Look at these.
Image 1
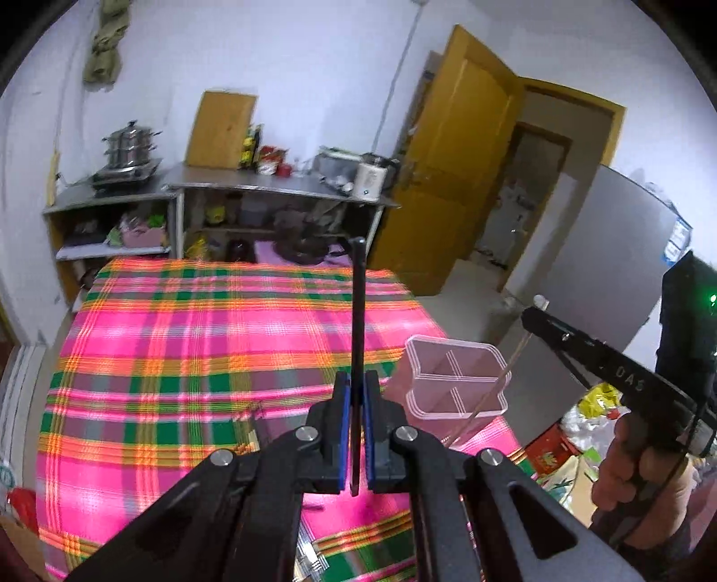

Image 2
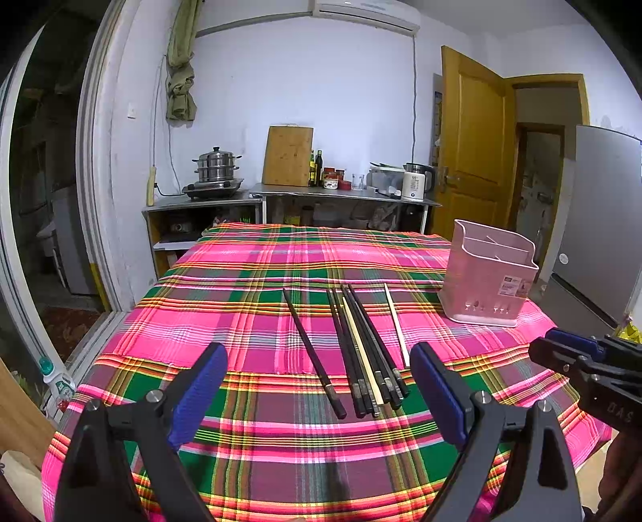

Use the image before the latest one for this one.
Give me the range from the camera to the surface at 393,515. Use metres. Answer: 0.263
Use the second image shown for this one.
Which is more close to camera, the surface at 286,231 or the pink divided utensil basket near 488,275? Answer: pink divided utensil basket near 488,275
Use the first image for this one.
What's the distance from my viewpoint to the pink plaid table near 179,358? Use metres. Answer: 0.347
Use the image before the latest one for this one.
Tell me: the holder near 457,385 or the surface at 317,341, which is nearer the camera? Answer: holder near 457,385
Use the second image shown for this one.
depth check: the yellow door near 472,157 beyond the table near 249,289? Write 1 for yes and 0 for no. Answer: 1
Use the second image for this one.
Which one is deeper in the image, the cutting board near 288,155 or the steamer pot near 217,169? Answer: cutting board
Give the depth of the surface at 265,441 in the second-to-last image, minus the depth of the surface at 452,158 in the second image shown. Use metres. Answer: -1.074
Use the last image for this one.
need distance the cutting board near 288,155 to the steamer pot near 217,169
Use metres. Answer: 0.512
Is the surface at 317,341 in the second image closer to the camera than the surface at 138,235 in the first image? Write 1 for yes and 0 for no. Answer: 1
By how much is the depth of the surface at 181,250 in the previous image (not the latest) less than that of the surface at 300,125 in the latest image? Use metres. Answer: 0.433
